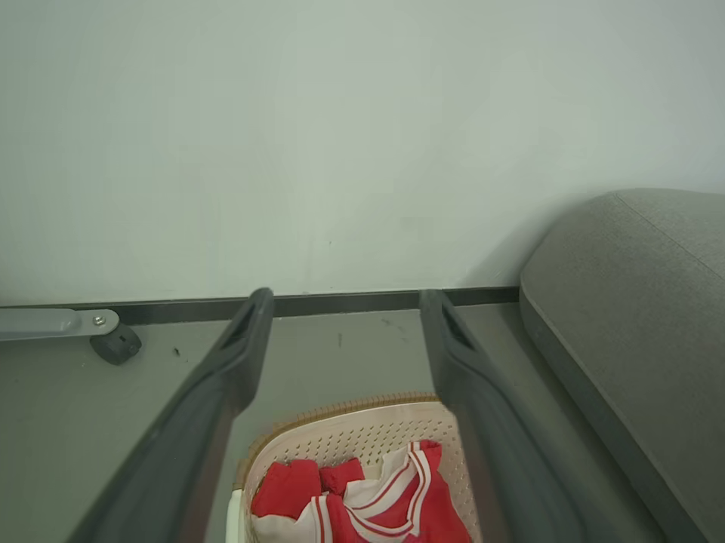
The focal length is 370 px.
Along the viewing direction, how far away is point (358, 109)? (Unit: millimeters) That's 441 millimeters.
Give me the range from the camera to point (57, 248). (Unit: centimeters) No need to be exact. Roughly 44 centimeters.
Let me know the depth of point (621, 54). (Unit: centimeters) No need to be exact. That's 48 centimeters.
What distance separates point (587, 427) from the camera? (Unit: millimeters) 599 millimeters.
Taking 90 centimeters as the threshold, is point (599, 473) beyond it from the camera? No
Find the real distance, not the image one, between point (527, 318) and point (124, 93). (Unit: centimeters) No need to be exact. Close to 69 centimeters.
